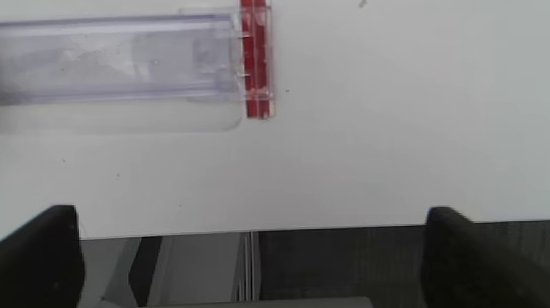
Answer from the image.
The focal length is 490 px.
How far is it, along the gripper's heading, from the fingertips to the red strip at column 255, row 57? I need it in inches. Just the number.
3.8
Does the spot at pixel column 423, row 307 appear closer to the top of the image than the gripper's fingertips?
No
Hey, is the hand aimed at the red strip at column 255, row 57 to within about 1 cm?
No
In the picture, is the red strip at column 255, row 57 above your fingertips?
Yes
